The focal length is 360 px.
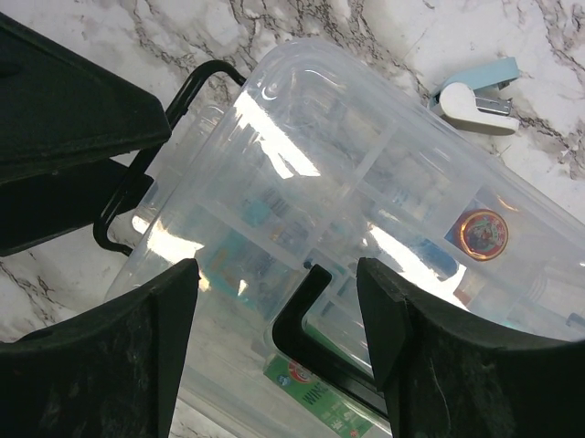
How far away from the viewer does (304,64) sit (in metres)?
0.147

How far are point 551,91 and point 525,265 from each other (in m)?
0.196

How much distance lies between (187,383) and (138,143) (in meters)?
0.115

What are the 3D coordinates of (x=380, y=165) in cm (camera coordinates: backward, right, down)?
(-15.3, 3.7, -2.3)

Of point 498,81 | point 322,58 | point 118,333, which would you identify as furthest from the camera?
point 498,81

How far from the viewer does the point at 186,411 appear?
29.6 cm

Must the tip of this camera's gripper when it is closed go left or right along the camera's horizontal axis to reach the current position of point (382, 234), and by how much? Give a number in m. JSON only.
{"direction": "right", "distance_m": 0.045}

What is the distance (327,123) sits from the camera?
0.493 ft

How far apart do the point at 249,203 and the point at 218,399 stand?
0.092 metres

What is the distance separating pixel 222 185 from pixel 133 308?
0.240 ft

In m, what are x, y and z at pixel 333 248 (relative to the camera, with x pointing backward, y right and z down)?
(-0.156, 0.017, 0.012)

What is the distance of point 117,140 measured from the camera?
0.092 m

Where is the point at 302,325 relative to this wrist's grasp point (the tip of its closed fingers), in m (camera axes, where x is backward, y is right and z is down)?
(-0.009, 0.010, 0.028)

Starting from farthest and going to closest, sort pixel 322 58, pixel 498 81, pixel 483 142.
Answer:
pixel 483 142 → pixel 498 81 → pixel 322 58

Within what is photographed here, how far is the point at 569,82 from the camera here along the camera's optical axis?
28.0 cm

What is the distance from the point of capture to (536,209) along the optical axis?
0.155m

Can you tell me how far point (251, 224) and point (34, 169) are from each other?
0.083 meters

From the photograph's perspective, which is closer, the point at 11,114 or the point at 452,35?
the point at 11,114

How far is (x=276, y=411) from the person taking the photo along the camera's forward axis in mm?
171

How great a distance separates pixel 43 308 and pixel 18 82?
0.267 meters

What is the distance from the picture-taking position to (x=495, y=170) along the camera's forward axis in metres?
0.154

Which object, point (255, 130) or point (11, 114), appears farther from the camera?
point (255, 130)

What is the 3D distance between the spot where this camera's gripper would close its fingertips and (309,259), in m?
0.015

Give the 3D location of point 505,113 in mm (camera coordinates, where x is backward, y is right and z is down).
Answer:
(-260, 154, -78)

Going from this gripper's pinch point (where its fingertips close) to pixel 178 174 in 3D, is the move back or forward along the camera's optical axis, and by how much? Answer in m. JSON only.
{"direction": "forward", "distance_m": 0.132}

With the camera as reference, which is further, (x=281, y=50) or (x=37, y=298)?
(x=37, y=298)

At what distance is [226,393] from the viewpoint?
0.167m
